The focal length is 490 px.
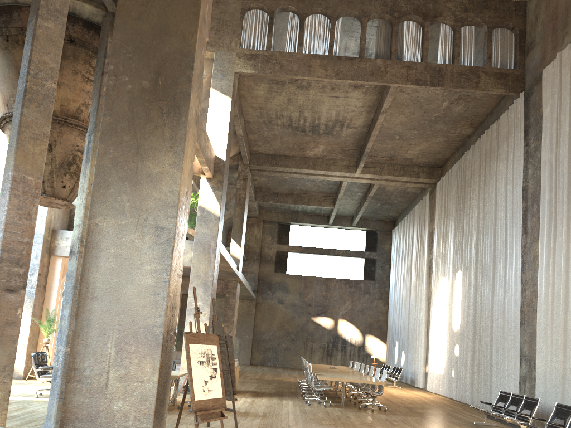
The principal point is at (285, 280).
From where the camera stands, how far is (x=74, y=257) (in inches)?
279

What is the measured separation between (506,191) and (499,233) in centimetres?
115

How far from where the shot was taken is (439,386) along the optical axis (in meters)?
18.2

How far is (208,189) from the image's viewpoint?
43.0ft

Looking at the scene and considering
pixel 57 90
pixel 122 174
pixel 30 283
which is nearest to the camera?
pixel 122 174

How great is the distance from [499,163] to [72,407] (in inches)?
521

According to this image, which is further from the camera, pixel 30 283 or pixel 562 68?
pixel 30 283

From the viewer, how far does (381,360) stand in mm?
29088

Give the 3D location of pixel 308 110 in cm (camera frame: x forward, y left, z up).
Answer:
(1660, -78, 577)

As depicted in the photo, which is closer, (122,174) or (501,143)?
(122,174)

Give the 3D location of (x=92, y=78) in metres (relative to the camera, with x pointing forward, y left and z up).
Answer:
(8.20, 3.23, 3.37)

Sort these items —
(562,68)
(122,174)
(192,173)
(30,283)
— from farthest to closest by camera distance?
(30,283)
(562,68)
(192,173)
(122,174)

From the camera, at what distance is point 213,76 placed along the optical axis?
13517 millimetres

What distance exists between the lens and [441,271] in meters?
19.0

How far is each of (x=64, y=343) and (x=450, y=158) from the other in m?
17.0

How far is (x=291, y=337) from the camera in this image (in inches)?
1153

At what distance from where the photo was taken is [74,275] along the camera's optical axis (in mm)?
7010

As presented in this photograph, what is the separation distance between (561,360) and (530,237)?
361 cm

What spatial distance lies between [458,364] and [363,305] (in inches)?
529

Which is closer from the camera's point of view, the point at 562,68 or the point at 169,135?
the point at 169,135

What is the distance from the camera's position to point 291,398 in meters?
13.5

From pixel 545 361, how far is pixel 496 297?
3.21 meters

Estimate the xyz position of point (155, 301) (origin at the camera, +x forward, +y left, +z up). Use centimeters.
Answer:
(586, 155, -26)
